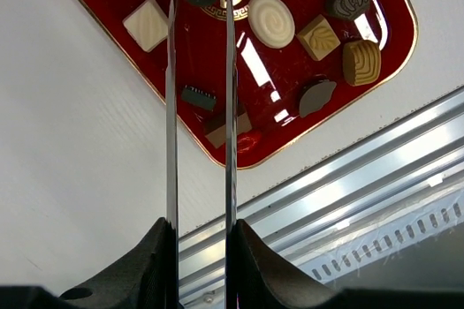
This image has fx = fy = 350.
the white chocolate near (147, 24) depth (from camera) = 22.4 cm
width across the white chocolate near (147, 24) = 2.5 cm
